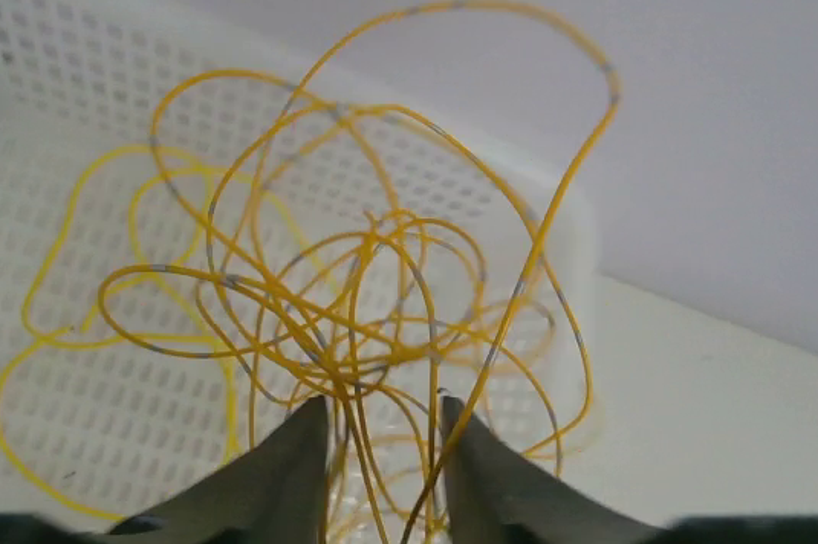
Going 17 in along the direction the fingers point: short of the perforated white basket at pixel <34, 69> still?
no
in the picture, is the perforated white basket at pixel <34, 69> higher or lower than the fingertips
higher
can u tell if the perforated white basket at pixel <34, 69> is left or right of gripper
left
